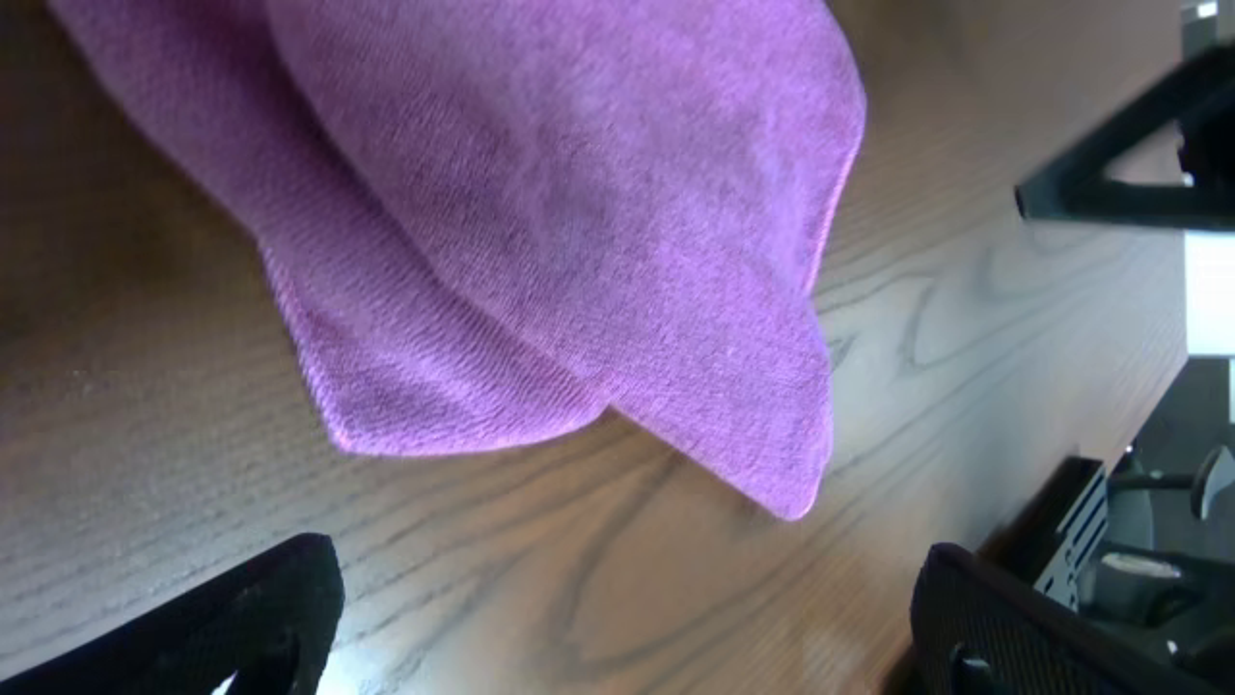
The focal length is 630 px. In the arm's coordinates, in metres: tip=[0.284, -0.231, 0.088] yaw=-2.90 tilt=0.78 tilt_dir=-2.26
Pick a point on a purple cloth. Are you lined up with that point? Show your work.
Purple cloth: at (529, 180)
Where the gripper would land if lowered straight down: (396, 464)
Offset right in the image ≈ 0.030 m
Offset up in the image ≈ 0.078 m
Image right, in the arm's axes = (cos(yaw), sin(yaw)) = (cos(-2.90), sin(-2.90)) = (-0.971, -0.239)
Image up, in the arm's axes = (-sin(yaw), cos(yaw)) = (0.239, -0.971)
Move = offset right * image right + offset up * image up = 0.030 * (-0.971, -0.239) + 0.078 * (0.239, -0.971) = (-0.010, -0.083) m
New position = tip + move = (0.284, -0.231) + (-0.010, -0.083) = (0.274, -0.314) m
Length of the move = sqrt((-0.010)^2 + (-0.083)^2) = 0.084 m
Lined up (within 0.02 m)? 0.084 >= 0.02, so no
